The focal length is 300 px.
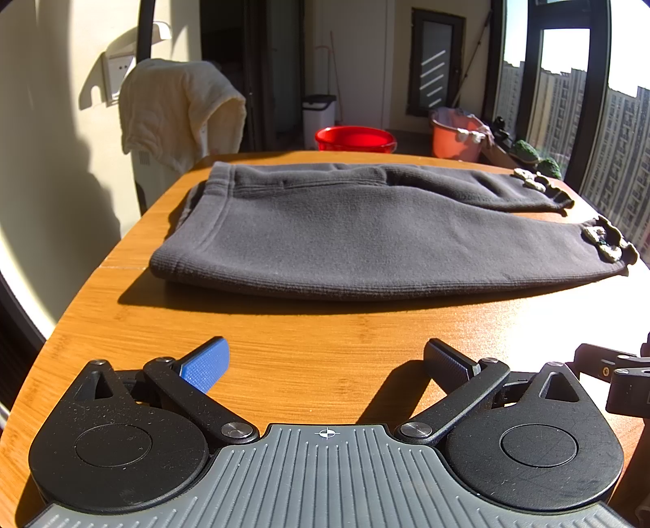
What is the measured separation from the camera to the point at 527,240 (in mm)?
238

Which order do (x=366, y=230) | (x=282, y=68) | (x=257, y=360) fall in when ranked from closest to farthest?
(x=257, y=360), (x=366, y=230), (x=282, y=68)

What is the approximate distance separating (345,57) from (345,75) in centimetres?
15.2

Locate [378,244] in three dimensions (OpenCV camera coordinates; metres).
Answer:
(0.039, -0.017, 0.224)

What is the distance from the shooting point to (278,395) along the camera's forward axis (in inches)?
5.48

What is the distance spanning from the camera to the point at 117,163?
520 mm

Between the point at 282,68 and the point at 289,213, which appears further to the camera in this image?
the point at 282,68

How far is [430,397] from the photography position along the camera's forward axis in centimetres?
13.7

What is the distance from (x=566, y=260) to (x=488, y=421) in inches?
9.59

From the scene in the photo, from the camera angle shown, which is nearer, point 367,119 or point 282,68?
point 282,68

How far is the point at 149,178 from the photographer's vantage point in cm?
43.1

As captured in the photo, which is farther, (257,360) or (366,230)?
(366,230)

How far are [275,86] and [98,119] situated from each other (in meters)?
1.516

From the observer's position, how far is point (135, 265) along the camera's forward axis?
217mm

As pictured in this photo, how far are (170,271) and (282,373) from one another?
0.098m

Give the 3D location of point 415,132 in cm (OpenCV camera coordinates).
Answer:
(75.7, -114.8, 234.0)

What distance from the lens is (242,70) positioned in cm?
145.1

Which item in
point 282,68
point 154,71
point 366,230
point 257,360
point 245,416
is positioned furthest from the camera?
point 282,68

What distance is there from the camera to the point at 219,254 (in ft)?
0.688

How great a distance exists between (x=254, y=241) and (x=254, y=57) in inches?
64.70

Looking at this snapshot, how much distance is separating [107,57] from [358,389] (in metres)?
0.707

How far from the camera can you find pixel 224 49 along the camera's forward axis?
1.413 m

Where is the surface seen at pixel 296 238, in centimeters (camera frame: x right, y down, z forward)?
(-2.3, -2.2, 23.2)
